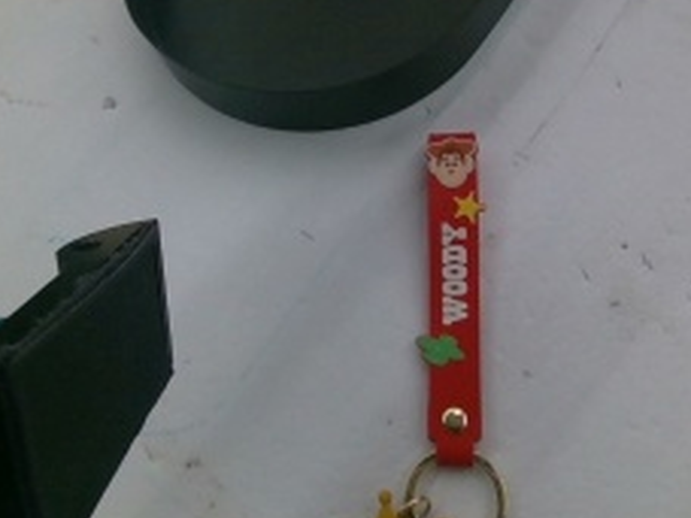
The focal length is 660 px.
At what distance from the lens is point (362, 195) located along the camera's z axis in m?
0.235

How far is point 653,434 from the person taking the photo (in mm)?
198

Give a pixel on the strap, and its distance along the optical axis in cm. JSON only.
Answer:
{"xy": [453, 298], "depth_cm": 21.1}

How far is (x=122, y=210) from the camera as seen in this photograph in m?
0.246

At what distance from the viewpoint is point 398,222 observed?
230 mm

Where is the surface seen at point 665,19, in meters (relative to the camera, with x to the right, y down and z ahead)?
(0.122, -0.091, 0.240)

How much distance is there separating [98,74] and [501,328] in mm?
188

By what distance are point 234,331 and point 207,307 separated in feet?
0.044

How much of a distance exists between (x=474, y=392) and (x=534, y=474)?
1.17 inches

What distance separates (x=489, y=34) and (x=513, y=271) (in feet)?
0.313

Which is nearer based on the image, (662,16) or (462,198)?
(462,198)

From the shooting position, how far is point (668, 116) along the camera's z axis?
22.8 cm

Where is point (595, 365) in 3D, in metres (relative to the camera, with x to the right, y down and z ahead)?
(0.079, 0.033, 0.206)

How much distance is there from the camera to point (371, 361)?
216 mm

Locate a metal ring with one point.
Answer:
[456,498]

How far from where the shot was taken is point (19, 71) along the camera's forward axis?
0.274 metres

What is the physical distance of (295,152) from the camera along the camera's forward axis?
244mm

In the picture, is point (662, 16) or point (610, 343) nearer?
point (610, 343)

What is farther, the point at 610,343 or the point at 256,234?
the point at 256,234
